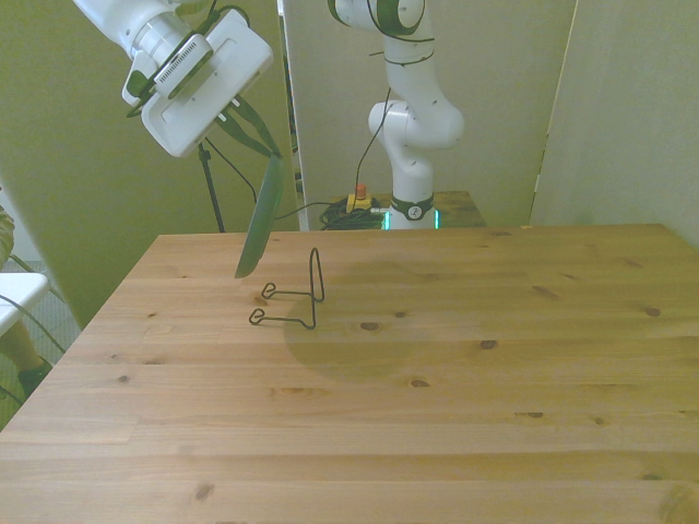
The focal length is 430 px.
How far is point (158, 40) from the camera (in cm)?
52.8
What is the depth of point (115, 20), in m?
0.527
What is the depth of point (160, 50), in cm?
53.1
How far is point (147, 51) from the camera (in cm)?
53.2
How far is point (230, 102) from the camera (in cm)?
57.9
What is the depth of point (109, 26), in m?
0.535
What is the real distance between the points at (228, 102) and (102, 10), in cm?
17.6
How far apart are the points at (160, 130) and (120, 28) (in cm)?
12.5
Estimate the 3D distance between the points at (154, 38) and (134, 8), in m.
0.042
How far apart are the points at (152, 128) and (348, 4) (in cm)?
47.7
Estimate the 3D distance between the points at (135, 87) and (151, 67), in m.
0.034
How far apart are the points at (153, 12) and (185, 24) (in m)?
0.038
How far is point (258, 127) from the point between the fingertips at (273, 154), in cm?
4.2
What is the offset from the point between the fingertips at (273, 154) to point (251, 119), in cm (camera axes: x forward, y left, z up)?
-2.2, 2.6, 4.3
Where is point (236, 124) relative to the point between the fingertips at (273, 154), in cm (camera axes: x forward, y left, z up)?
-2.2, 4.7, 3.5
